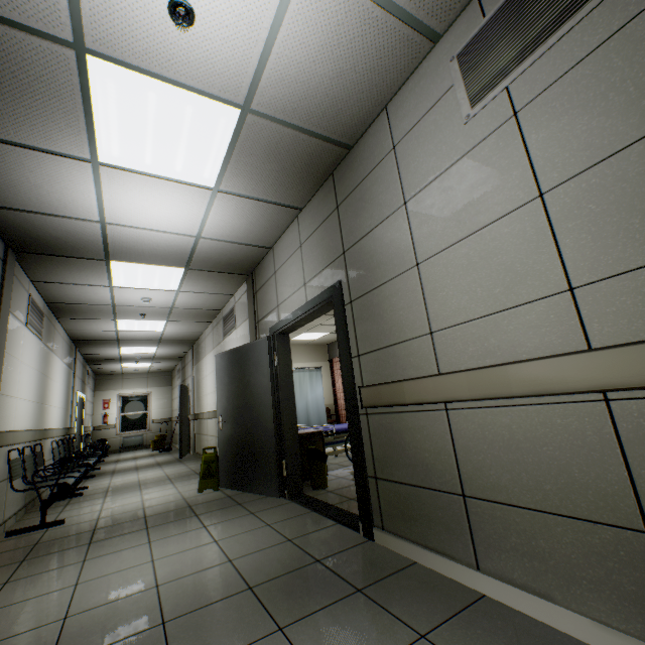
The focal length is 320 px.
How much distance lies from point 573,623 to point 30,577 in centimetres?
370

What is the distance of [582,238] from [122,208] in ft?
12.7

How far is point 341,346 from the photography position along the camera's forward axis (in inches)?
118

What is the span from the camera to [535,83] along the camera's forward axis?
5.25ft

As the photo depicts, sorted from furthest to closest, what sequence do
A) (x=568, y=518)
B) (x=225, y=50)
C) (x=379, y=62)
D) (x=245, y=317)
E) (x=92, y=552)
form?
1. (x=245, y=317)
2. (x=92, y=552)
3. (x=379, y=62)
4. (x=225, y=50)
5. (x=568, y=518)

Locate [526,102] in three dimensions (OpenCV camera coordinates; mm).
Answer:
(1036, -1118, 1637)

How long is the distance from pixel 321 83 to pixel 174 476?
6966 millimetres

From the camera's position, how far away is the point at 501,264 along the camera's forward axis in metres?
1.73

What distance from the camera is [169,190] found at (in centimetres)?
320

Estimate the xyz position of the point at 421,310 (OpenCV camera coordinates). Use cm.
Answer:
(68, -8, 220)

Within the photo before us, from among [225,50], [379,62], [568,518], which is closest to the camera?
[568,518]

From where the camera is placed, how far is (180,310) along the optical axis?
6816 millimetres

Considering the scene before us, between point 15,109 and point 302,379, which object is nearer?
point 15,109

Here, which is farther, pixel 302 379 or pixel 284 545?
pixel 302 379

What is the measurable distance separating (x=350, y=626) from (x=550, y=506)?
1143 millimetres

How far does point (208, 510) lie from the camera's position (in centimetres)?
386

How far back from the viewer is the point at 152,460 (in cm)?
956

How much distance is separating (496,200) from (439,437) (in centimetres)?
144

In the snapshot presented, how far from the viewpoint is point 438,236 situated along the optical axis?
6.85 ft

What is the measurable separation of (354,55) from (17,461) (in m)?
5.89

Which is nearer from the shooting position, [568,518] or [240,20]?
[568,518]

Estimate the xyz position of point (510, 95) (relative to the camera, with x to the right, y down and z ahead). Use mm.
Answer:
(996, -1204, 1709)

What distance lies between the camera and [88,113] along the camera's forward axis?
2334 mm
